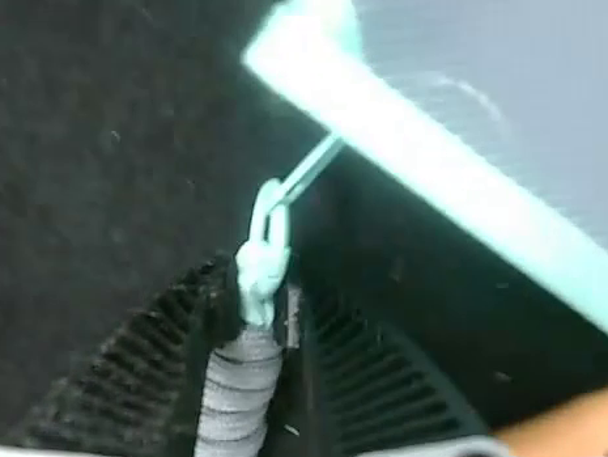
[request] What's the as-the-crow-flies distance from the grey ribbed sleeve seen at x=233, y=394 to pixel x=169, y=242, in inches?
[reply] 1.6in.
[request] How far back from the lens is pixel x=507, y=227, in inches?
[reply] 5.1in.
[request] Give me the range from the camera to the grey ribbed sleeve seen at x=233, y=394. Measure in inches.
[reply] 5.3in.
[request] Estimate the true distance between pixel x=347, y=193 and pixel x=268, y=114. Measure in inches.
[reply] 1.0in.
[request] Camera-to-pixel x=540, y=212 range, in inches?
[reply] 5.1in.
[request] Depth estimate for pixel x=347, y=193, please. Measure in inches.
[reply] 5.6in.
